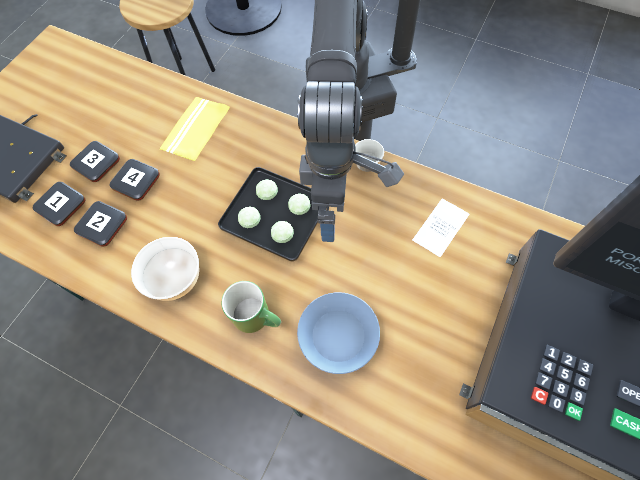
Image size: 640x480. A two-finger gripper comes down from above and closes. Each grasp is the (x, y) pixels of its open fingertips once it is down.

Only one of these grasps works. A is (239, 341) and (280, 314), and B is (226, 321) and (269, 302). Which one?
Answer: B

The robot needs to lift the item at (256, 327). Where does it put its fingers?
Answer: [[233, 330], [270, 305]]

